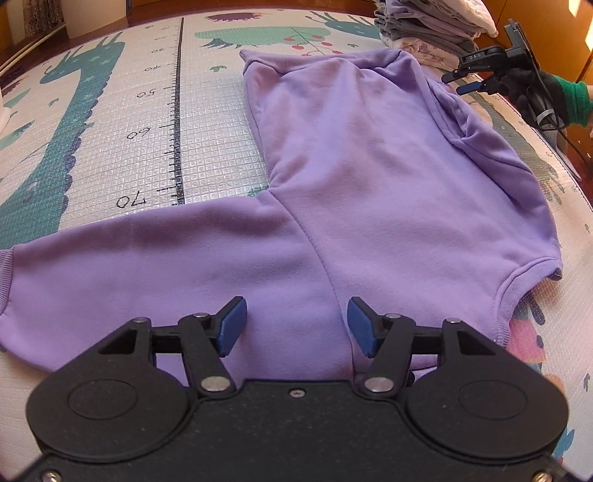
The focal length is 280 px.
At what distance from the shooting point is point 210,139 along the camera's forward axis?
26.4 cm

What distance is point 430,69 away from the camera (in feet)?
1.612

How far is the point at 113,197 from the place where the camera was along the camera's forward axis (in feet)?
0.696

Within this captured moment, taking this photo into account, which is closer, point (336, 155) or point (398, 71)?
point (336, 155)

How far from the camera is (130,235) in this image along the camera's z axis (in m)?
0.177

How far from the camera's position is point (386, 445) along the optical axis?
4.0cm

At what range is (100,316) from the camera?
150 mm

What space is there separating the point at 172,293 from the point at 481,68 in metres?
0.516

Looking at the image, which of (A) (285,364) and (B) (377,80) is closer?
(A) (285,364)

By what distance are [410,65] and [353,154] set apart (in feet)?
0.813

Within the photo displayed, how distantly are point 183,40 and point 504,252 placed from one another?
65.7 centimetres

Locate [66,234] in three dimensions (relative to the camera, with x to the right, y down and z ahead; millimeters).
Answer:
(-188, -4, 166)

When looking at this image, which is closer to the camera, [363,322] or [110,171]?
[363,322]

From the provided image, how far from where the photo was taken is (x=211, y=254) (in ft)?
0.605

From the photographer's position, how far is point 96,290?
0.158 m

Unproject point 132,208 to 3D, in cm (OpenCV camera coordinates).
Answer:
(-14.4, -2.6, 20.9)

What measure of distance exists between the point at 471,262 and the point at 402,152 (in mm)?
136

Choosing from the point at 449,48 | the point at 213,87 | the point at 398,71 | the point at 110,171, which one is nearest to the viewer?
the point at 110,171

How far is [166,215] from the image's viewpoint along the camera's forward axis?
0.185m

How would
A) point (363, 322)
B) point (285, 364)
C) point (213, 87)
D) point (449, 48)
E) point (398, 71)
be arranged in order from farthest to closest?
1. point (449, 48)
2. point (398, 71)
3. point (213, 87)
4. point (285, 364)
5. point (363, 322)

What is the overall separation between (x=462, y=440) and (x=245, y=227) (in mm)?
178

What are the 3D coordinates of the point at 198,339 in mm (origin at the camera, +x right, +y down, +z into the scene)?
(-32, 32, 80)

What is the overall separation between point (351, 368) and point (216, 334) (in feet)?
0.294
